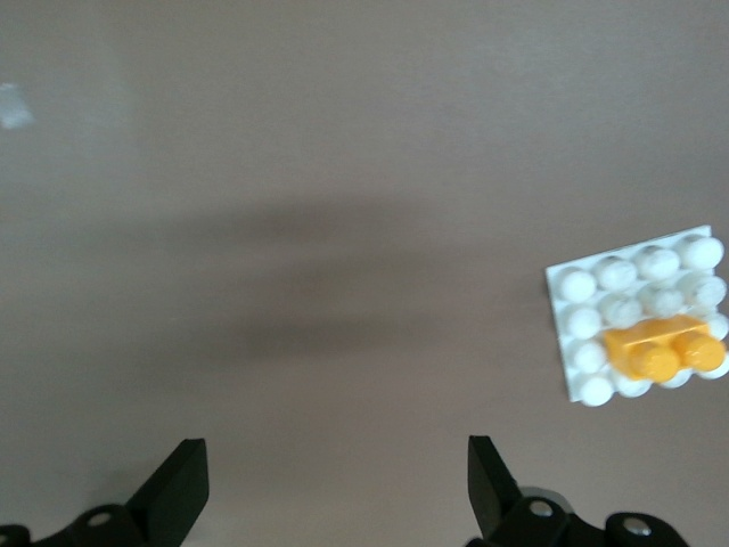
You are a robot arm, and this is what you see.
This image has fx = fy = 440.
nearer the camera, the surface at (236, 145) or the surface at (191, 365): The surface at (236, 145).
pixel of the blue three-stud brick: No blue three-stud brick visible.
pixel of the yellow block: (661, 348)
